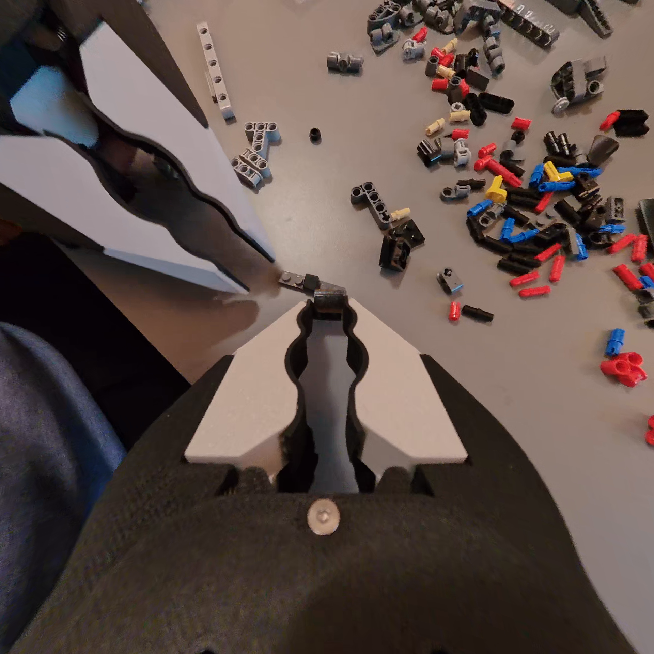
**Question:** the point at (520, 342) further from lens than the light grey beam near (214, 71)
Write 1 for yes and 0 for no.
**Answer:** 0

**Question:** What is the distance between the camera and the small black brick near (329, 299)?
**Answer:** 0.148 metres

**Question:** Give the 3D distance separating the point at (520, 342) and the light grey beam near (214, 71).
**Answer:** 0.270 metres

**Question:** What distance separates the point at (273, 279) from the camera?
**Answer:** 0.169 metres

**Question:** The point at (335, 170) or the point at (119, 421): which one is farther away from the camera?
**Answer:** The point at (119, 421)

